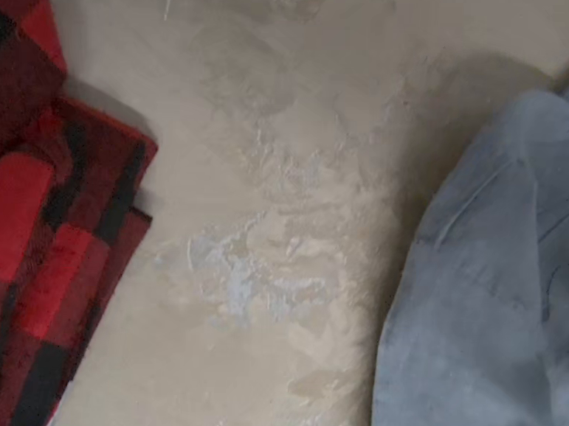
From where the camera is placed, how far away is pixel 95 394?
204mm

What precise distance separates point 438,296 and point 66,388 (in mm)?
157

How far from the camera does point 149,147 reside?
208mm

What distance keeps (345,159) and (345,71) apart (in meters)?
0.04

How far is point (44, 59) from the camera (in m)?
0.18

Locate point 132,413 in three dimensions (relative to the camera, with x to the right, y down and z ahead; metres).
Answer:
(-0.065, 0.080, 0.207)

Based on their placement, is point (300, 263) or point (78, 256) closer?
point (78, 256)

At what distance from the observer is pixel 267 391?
0.22 m

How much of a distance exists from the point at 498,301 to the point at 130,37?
0.581 feet

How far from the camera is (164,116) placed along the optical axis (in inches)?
8.51

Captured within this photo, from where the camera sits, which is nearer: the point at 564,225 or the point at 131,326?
the point at 131,326

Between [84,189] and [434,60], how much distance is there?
164mm

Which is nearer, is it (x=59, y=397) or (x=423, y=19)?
(x=59, y=397)

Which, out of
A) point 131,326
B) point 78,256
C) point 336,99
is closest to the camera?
point 78,256

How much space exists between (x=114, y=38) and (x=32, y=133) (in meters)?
0.06

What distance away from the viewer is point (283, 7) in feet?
0.75

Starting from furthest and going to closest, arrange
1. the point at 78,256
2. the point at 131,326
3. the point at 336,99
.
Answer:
the point at 336,99, the point at 131,326, the point at 78,256

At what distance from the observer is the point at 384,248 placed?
0.760ft

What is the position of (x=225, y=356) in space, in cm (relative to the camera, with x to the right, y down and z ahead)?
(-2.6, 6.0, 21.5)

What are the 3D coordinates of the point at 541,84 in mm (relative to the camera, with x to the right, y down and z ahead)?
(130, -60, 252)

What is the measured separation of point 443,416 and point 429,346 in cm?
3.3

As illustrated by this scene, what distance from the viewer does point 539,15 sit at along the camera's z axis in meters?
0.25

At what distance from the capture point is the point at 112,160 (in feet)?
0.63
